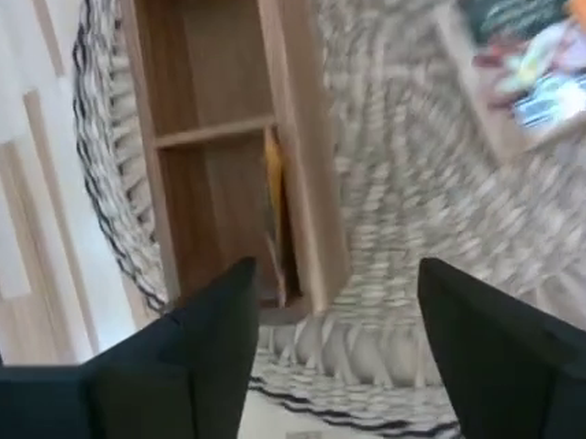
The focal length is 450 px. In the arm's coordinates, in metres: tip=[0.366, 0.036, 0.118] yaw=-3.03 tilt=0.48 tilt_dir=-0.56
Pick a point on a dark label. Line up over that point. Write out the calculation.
Dark label: at (512, 7)
Spot straight below the gripper: (409, 217)
Offset right in the picture ≈ 0.043 m
Offset up in the picture ≈ 0.094 m
Picture right, in the arm's axes = (cos(yaw), sin(yaw)) = (cos(-3.03), sin(-3.03)) = (-0.994, -0.111)
Picture up, in the arm's axes = (-sin(yaw), cos(yaw)) = (0.111, -0.994)
Move = offset right × picture right + offset up × picture up = 0.043 × (-0.994, -0.111) + 0.094 × (0.111, -0.994) = (-0.032, -0.098) m
Goal = tip + move = (0.366, 0.036) + (-0.032, -0.098) = (0.334, -0.062) m
Length of the move = √((-0.032)² + (-0.098)²) = 0.103 m
Lined up before the move (within 0.02 m)? 0.103 ≥ 0.02, so no
